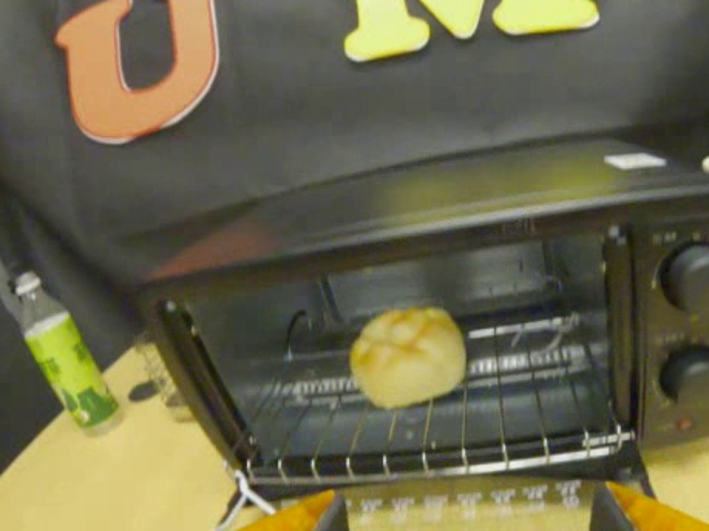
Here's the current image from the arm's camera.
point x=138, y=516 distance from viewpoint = 33.3 cm
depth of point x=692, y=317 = 20.0 cm
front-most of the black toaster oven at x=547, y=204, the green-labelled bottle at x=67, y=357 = The black toaster oven
